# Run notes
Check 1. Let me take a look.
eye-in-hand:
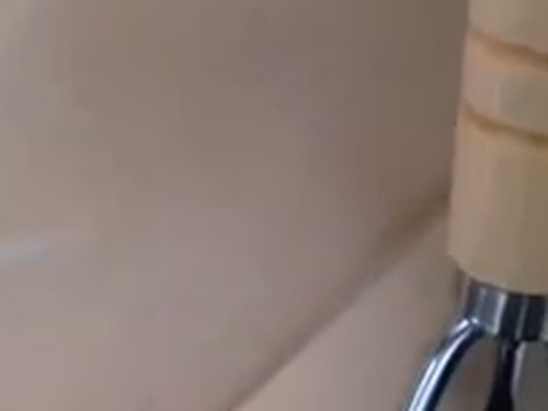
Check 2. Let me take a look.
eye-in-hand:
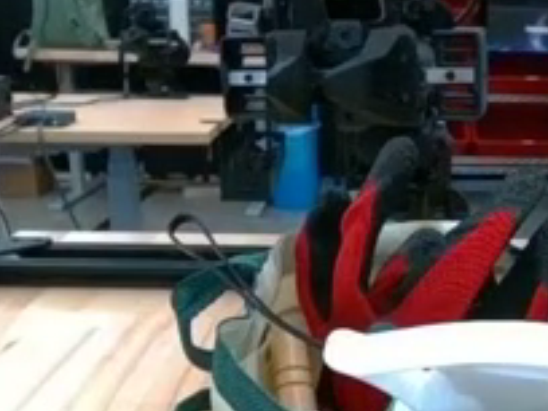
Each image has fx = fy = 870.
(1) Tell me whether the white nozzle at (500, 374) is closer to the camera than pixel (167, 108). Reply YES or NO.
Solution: YES
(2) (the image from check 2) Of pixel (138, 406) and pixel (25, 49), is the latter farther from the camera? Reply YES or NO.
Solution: YES
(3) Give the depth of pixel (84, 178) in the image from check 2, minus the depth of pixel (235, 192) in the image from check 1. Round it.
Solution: 395 cm
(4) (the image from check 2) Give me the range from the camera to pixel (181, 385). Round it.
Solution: around 58 cm
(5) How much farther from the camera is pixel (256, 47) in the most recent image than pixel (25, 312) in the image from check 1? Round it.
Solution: 50 cm
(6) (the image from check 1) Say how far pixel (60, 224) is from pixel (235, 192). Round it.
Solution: around 2 cm
